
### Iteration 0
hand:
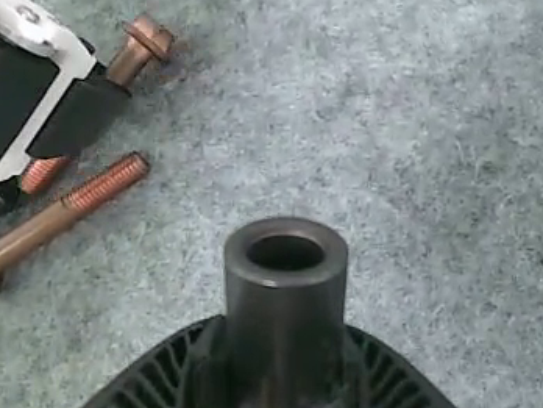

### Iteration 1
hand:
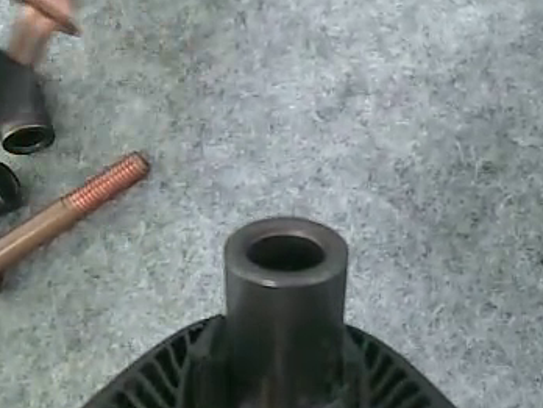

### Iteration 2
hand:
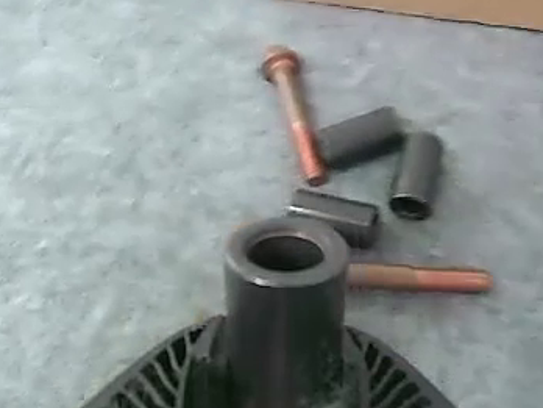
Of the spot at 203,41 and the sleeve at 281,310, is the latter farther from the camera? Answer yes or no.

No

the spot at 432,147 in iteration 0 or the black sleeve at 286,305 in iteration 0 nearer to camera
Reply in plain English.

That's the black sleeve at 286,305 in iteration 0.

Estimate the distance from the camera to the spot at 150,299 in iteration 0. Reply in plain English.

The depth is 23.6 cm.

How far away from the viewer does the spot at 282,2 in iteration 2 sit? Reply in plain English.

Close to 37.6 cm.

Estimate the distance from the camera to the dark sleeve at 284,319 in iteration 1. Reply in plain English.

Looks like 10.8 cm.

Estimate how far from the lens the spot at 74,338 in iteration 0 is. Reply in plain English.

About 23.9 cm.

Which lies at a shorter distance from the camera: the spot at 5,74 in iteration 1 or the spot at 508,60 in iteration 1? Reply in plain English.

It's the spot at 5,74 in iteration 1.

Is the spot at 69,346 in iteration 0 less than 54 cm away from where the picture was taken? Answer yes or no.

Yes

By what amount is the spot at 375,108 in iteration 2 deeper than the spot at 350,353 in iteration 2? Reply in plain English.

I'd say 20.4 cm.

